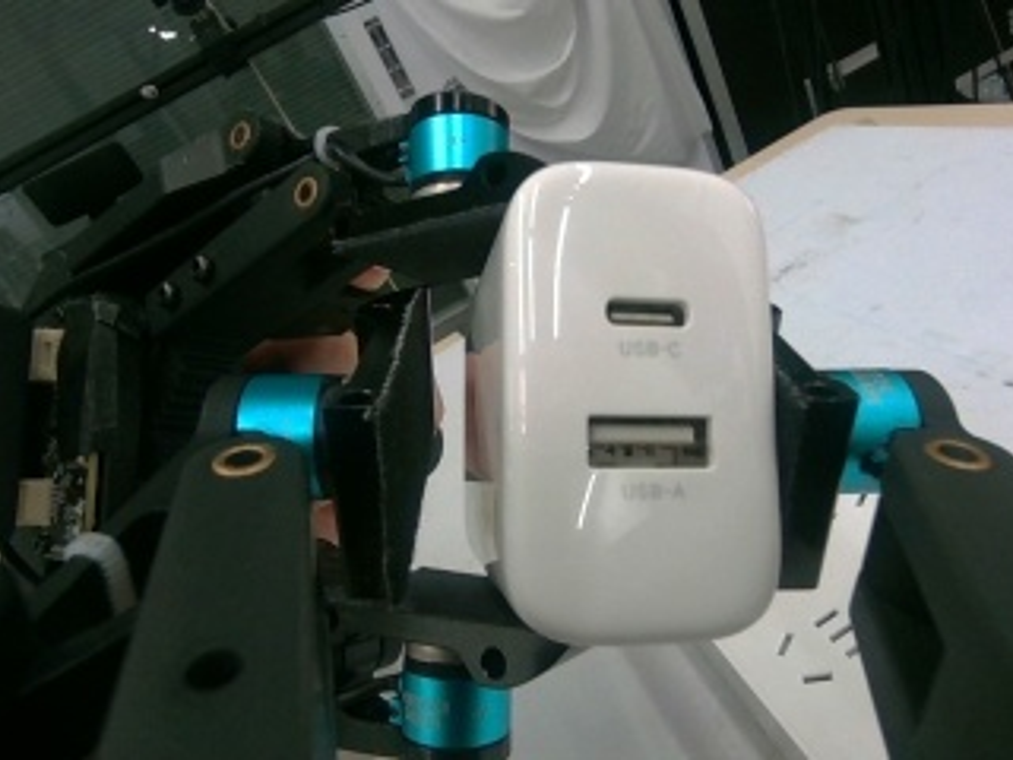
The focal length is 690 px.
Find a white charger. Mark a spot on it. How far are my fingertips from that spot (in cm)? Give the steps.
Where the fingertips would meet: pixel (560, 419), depth ≈ 11.2 cm
White charger: pixel (628, 239), depth ≈ 7.4 cm
Forward = object depth - fingertip depth = 7.4 - 11.2 = -3.8 cm
Right of the fingertips ≈ 0.4 cm
Down from the fingertips ≈ -2.2 cm
Total distance = √(forward² + right² + down²) = √((-3.8)² + 0.4² + (-2.2)²) = 4.4 cm
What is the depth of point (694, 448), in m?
0.073
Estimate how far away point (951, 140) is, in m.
0.480
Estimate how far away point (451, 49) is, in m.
1.688
